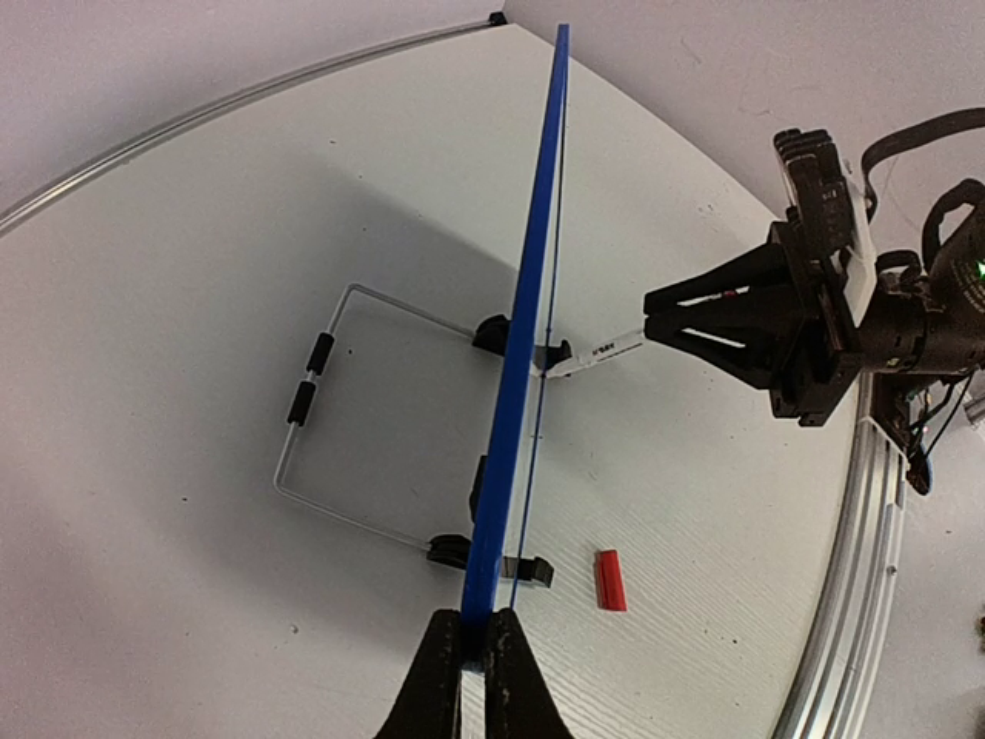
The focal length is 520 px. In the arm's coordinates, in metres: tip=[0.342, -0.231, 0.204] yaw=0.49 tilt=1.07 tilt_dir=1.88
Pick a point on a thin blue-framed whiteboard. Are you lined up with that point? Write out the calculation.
Thin blue-framed whiteboard: pixel (511, 401)
Spot straight below the gripper: (367, 650)
Error right in the image ≈ 0.003 m
Error up in the image ≈ 0.044 m
Image right, in the arm's axes = (cos(yaw), sin(yaw)) = (cos(0.49), sin(0.49)) = (0.882, 0.471)
Image up, in the arm's axes = (-sin(yaw), cos(yaw)) = (-0.471, 0.882)
Move = error right * image right + error up * image up = 0.003 * (0.882, 0.471) + 0.044 * (-0.471, 0.882) = (-0.018, 0.040) m
Target = tip + move = (0.342, -0.231) + (-0.018, 0.040) = (0.324, -0.191) m
Distance to move = sqrt((-0.018)^2 + 0.040^2) = 0.044 m
Lined up (within 0.02 m)? 0.044 >= 0.02, so no
